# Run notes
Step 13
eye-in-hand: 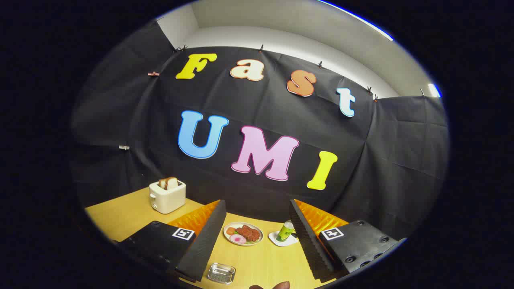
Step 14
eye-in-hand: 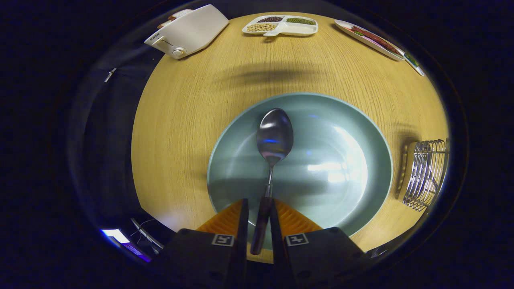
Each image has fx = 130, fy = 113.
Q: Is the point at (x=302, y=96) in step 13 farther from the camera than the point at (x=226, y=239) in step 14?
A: Yes
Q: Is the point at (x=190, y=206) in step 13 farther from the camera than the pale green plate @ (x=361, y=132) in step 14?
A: Yes
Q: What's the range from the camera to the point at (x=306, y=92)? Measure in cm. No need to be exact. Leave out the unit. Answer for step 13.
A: 75
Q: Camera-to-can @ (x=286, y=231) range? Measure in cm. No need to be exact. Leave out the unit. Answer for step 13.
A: 48
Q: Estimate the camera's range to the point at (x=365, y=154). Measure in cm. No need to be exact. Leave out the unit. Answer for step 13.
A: 77
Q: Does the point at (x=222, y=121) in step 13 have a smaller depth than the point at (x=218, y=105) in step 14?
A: No
